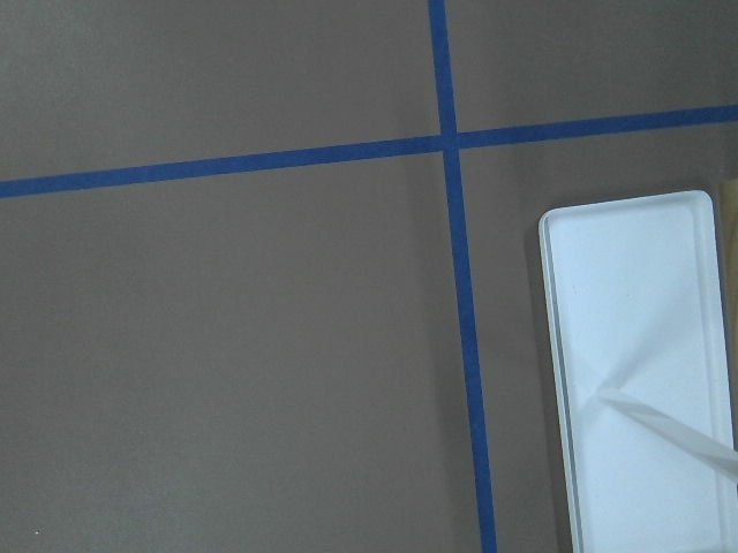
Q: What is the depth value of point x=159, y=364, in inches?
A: About 13.2 in.
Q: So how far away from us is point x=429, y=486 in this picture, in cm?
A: Approximately 34.2 cm.
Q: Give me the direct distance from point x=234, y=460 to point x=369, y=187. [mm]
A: Approximately 191 mm.
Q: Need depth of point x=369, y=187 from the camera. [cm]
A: Close to 32.9 cm.
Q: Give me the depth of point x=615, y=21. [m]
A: Close to 0.324 m.
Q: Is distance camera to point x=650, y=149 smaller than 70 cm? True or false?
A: true
